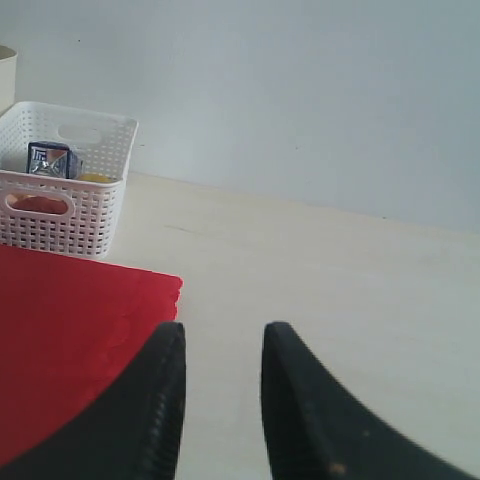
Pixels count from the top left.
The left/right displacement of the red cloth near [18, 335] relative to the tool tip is 15.3 centimeters to the left.
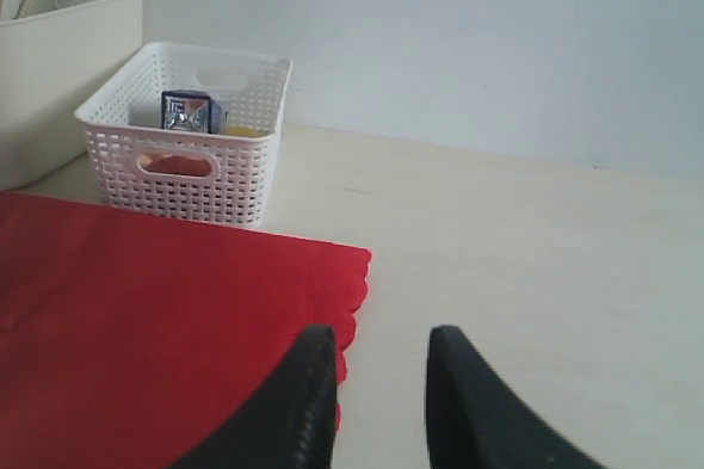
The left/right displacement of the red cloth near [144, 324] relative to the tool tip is 14.7 centimeters to the left.
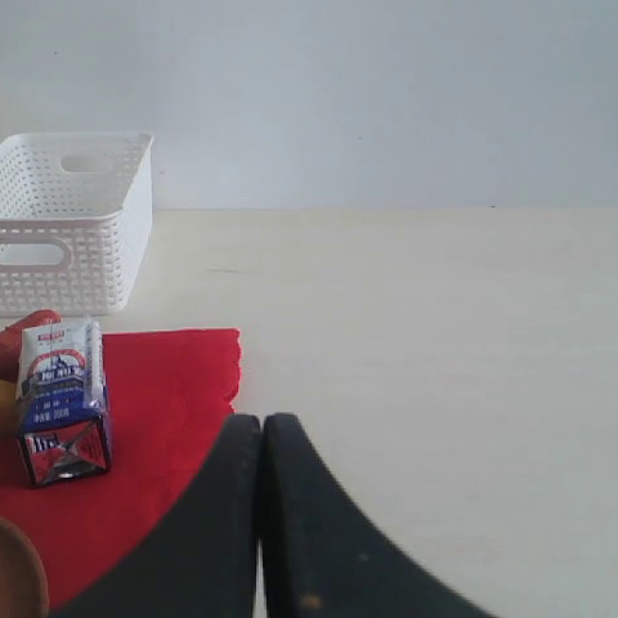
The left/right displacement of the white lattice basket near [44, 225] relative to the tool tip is 15.5 centimeters to the left.
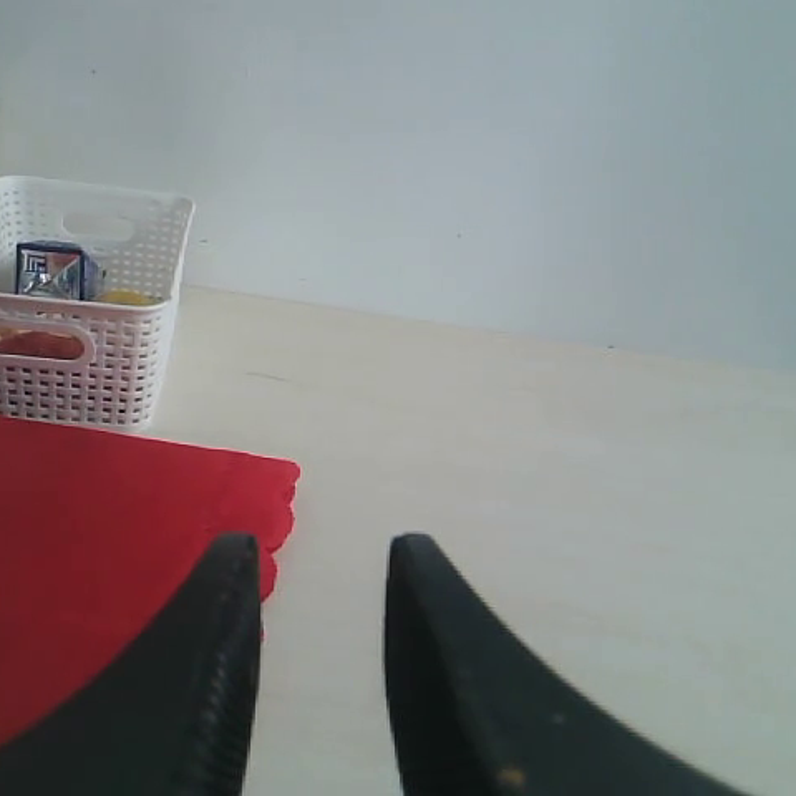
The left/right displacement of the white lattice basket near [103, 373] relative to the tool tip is 12.2 centimeters to the left.
